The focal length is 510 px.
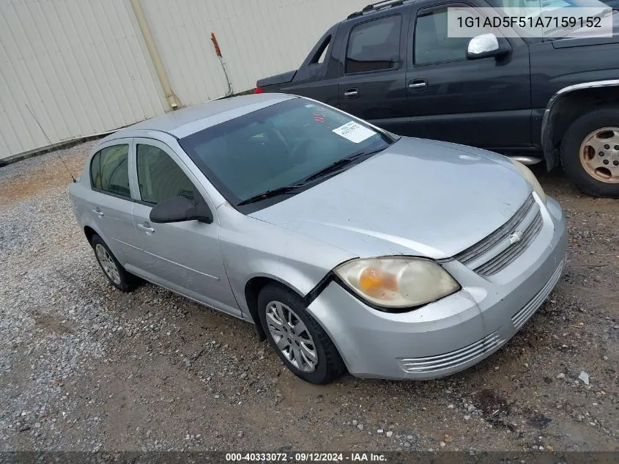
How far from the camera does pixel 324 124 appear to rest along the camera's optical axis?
12.5 feet

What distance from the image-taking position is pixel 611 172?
13.6 feet

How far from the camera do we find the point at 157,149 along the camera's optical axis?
3.62m

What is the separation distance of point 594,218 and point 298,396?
275 cm

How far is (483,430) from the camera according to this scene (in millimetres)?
2445

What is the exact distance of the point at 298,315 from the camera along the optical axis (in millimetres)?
2750

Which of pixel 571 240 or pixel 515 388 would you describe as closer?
pixel 515 388

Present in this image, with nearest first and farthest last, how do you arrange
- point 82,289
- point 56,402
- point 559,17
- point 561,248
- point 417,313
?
point 417,313 < point 561,248 < point 56,402 < point 559,17 < point 82,289

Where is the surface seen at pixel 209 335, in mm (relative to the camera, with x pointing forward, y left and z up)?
(3814, 743, -765)

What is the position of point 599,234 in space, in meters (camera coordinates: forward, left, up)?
(3.81, -2.15, -0.02)

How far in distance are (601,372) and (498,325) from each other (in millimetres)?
620

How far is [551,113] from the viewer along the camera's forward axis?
13.7ft

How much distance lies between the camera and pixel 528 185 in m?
3.04

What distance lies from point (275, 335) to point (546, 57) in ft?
10.1

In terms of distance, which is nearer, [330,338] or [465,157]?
[330,338]

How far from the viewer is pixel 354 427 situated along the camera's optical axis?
2.66 metres

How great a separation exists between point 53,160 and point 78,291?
6.54 metres

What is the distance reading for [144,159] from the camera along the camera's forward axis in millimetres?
3781

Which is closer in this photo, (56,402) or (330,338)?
(330,338)

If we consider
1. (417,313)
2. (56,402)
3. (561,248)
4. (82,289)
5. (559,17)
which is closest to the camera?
(417,313)

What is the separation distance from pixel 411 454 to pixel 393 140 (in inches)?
87.3

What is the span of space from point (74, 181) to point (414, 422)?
4.03 metres

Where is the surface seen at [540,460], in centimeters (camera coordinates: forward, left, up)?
(223, -100, -99)
